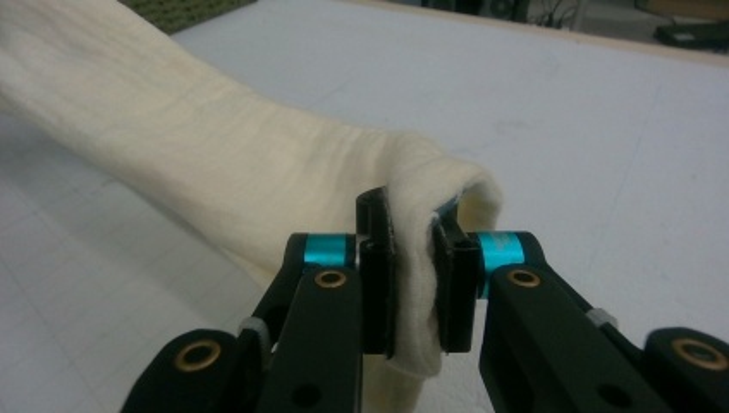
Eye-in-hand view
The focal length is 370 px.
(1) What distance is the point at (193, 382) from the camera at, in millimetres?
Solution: I'd estimate 49 mm.
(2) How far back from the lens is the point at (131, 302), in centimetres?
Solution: Its depth is about 17.2 cm.
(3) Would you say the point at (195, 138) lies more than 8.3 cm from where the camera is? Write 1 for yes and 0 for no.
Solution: 1
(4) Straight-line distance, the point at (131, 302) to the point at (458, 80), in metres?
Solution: Approximately 0.264 m.
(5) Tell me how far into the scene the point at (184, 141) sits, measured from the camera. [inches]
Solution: I'd estimate 6.4 in.
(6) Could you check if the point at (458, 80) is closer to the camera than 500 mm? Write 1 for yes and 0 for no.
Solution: 1
